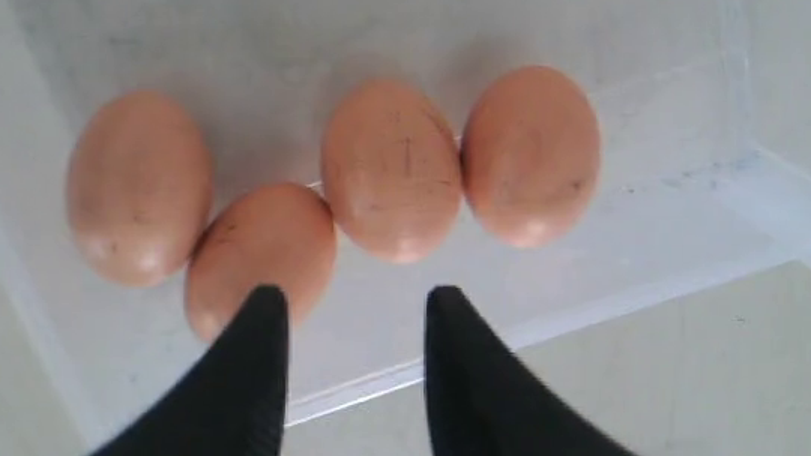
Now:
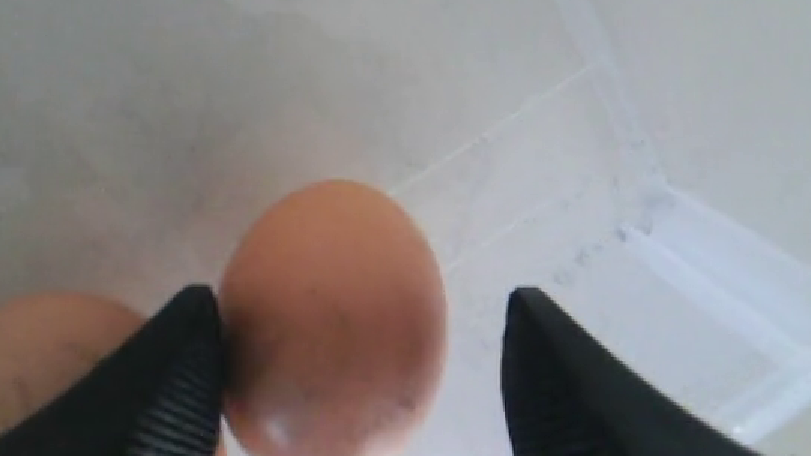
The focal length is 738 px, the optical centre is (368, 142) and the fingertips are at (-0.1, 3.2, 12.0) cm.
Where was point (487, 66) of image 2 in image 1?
[659, 35]
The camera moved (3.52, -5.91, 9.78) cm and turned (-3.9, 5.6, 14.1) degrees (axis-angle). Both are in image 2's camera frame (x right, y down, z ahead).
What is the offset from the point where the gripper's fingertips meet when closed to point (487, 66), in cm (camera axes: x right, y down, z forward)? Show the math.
Match in image 1: (659, 35)
Lens distortion: small
Corrected for the turn = (659, 35) rotated by (3.9, -5.6, -14.1) degrees = (543, -71)
Disparity in y = -71 - 66 = -137 px
Pixels from centre = -71 - 142 = -213 px
Depth = (focal length * move down - pixels from centre * move ahead) / disparity = (738 * (-5.91) - (-213) * 9.78) / (-137) = (-4361.58 - (-2083.14)) / (-137) = -2278.44 / (-137) = 16.6 cm
Right of the camera = (x - centre x) * depth / focal length = (487 - 368) * 16.6 / 738 = 2.7 cm
Down from the camera = (y - centre y) * depth / focal length = (66 - 142) * 16.6 / 738 = -1.7 cm
From the fingertips = (right, down, depth) - fingertips = (2.7, -1.7, 16.6) - (-0.1, 3.2, 12.0) = (2.8, -4.9, 4.6) cm
Between the fingers? no
